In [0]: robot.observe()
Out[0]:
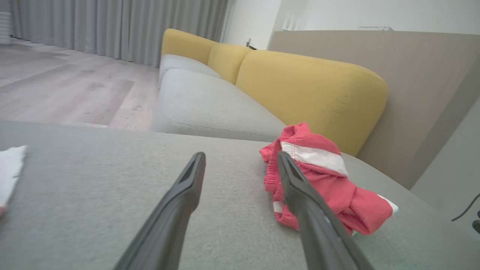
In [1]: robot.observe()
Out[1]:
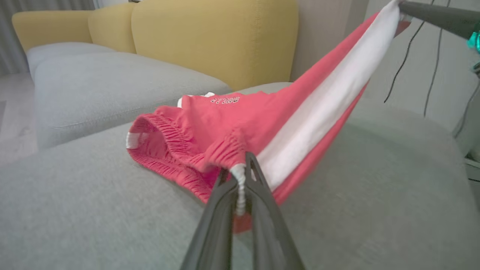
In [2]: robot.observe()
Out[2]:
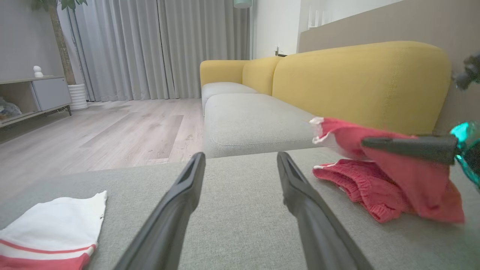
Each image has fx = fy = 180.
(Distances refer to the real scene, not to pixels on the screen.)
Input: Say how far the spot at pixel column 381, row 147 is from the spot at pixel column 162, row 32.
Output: 373.1 cm.
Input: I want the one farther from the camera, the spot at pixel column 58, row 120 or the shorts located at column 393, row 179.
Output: The spot at pixel column 58, row 120.
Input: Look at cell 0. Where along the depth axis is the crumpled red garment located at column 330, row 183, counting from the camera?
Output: 23.9 cm.
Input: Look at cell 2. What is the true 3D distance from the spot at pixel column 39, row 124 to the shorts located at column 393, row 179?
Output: 294.8 cm.
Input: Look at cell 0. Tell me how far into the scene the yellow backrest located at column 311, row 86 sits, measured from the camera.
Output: 84.6 cm.
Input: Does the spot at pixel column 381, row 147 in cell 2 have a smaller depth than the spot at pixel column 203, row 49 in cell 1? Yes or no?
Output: Yes.
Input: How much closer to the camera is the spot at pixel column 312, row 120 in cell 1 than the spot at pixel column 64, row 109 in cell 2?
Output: 234.0 cm.
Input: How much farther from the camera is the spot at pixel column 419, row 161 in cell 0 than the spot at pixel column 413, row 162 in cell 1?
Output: 52.9 cm.
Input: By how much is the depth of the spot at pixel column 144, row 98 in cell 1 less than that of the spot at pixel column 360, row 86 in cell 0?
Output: 21.5 cm.
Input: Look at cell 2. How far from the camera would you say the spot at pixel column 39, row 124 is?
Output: 190.2 cm.
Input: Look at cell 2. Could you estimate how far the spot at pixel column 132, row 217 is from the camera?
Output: 24.9 cm.
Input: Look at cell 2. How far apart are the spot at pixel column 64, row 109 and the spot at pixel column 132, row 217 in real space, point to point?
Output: 331.1 cm.
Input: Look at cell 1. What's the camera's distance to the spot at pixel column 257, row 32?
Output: 63.8 cm.
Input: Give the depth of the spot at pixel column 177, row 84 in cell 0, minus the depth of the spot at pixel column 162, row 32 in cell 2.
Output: -214.4 cm.
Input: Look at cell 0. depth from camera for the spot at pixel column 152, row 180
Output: 24.2 cm.
